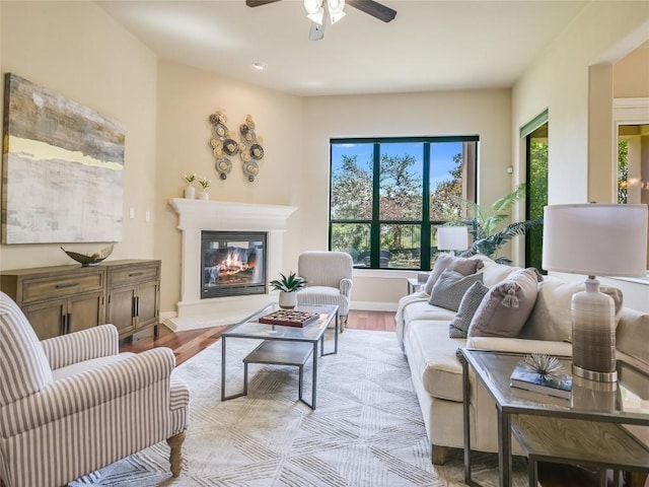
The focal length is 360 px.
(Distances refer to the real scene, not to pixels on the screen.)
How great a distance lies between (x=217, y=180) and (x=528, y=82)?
4.19 metres

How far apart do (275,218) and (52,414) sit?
409 centimetres

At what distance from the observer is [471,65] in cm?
443

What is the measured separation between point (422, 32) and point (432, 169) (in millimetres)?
2193

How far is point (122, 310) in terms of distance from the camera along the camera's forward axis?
3402mm

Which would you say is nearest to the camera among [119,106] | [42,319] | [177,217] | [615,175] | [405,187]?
[42,319]

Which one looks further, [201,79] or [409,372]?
[201,79]

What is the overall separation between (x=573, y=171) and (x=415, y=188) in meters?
2.37

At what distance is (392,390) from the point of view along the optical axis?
8.65 feet

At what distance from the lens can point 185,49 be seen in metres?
4.20

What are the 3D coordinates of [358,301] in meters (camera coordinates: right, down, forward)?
(0.53, 0.90, 5.56)

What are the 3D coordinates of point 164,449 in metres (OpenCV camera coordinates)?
(-0.83, 1.07, 1.87)

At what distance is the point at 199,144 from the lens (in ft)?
15.6

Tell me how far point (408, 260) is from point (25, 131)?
4.70m

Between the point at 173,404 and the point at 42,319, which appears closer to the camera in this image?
the point at 173,404

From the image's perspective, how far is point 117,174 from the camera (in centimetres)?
374

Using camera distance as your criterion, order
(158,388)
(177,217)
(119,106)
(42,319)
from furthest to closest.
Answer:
(177,217), (119,106), (42,319), (158,388)

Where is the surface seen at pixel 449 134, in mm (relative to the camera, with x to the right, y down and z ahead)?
(1869, -1627, 5367)

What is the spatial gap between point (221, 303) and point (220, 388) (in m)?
2.32

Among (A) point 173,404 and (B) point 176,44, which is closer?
(A) point 173,404

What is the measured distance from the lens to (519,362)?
1.57 meters

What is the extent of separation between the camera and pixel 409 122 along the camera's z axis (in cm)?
541

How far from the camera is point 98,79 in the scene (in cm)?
353
